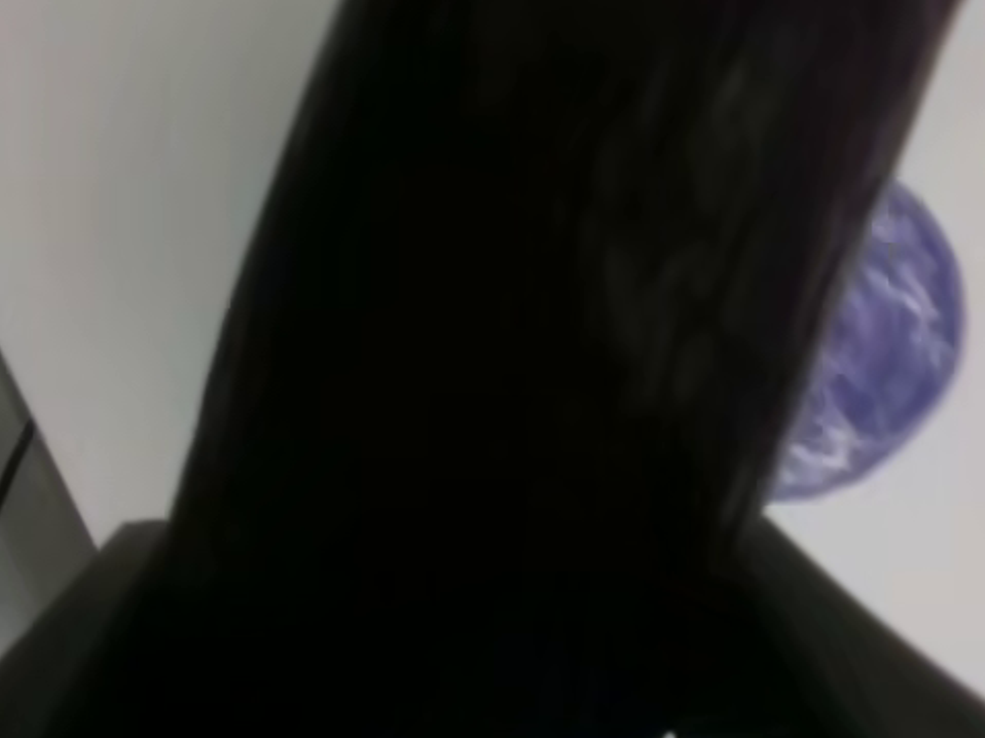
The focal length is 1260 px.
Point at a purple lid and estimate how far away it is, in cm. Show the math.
Position in the image: (887, 334)
Endpoints: (841, 485), (939, 225)
Span in pixels = sqrt((939 - 841)**2 + (485 - 225)**2) = 278 px
Real span ~ 4.8 cm
Depth = focal length * real span / span in pixels = 1260 * 4.8 / 278 = 21.8 cm
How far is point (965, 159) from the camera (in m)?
0.324
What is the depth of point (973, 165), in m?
0.324
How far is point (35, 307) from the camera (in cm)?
31.7
